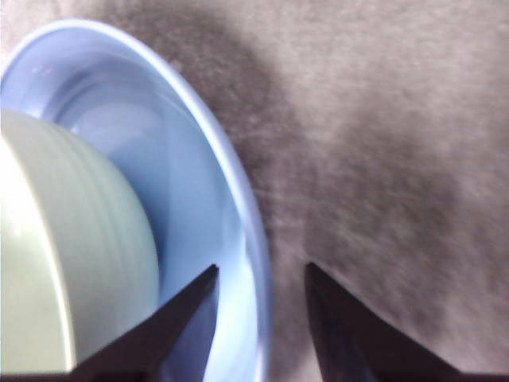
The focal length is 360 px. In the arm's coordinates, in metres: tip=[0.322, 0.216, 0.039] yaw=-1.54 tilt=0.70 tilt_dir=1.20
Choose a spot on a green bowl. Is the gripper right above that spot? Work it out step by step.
Green bowl: pixel (64, 263)
Spot straight below the gripper: (275, 271)
Offset right in the picture ≈ -0.028 m
Offset up in the picture ≈ 0.013 m
Picture right, in the arm's axes = (cos(yaw), sin(yaw)) = (cos(-1.54), sin(-1.54)) = (0.031, -1.000)
Picture up, in the arm's axes = (-sin(yaw), cos(yaw)) = (1.000, 0.031)
Move = offset right * picture right + offset up * picture up = -0.028 * (0.031, -1.000) + 0.013 * (1.000, 0.031) = (0.012, 0.028) m
Target = tip + move = (0.322, 0.216) + (0.012, 0.028) = (0.334, 0.244) m
Length of the move = sqrt(0.012^2 + 0.028^2) = 0.030 m
Lined up (within 0.02 m)? 0.030 >= 0.02, so no
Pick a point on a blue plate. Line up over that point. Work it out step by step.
Blue plate: pixel (208, 183)
Spot straight below the gripper: (275, 271)
Offset right in the picture ≈ -0.023 m
Offset up in the picture ≈ 0.031 m
Picture right, in the arm's axes = (cos(yaw), sin(yaw)) = (cos(-1.54), sin(-1.54)) = (0.031, -1.000)
Picture up, in the arm's axes = (-sin(yaw), cos(yaw)) = (1.000, 0.031)
Move = offset right * picture right + offset up * picture up = -0.023 * (0.031, -1.000) + 0.031 * (1.000, 0.031) = (0.030, 0.024) m
Target = tip + move = (0.322, 0.216) + (0.030, 0.024) = (0.352, 0.240) m
Length of the move = sqrt(0.030^2 + 0.024^2) = 0.038 m
Lined up to begin with (within 0.02 m)? 0.038 >= 0.02, so no
